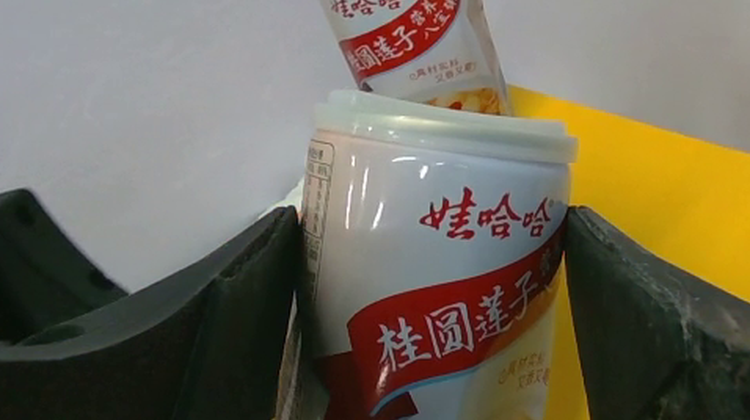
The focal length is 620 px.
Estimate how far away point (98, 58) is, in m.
0.642
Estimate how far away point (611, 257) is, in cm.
10.9
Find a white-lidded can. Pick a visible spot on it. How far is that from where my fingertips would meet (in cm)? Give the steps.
Where the fingertips would meet: at (432, 221), depth ≈ 14.9 cm
White-lidded can: at (410, 408), depth ≈ 12.2 cm
Forward = object depth − fingertip depth = 12.2 − 14.9 = -2.7 cm
Right of the fingertips ≈ -0.4 cm
Down from the fingertips ≈ 3.4 cm
Total distance = √(forward² + right² + down²) = √((-2.7)² + (-0.4)² + 3.4²) = 4.4 cm
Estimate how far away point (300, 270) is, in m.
0.133
